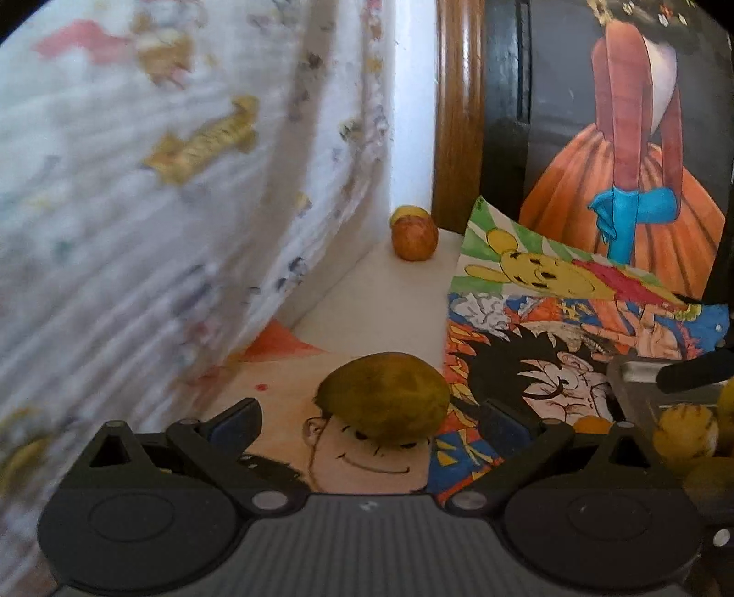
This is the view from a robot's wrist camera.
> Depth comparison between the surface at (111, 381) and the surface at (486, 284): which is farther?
surface at (486, 284)
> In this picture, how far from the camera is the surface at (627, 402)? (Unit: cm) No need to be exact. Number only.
20
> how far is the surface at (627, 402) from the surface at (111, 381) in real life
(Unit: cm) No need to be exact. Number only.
31
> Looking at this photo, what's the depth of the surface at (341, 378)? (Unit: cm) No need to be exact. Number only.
18
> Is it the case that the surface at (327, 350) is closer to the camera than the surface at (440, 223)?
Yep
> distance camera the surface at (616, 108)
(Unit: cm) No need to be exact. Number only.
48
